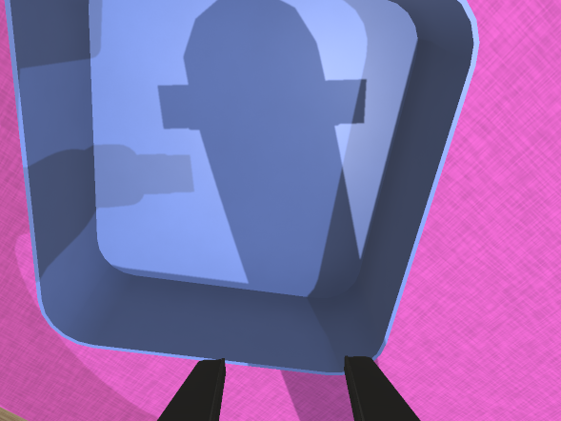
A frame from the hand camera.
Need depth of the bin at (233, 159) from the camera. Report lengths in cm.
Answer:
26.8 centimeters
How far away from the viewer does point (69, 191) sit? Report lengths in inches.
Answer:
9.4 inches
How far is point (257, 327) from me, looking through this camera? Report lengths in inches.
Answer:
10.7 inches
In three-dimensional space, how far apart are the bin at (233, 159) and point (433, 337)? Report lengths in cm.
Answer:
21.6 centimeters
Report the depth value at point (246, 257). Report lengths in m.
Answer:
0.297 meters
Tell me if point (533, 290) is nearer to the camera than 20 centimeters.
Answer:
No
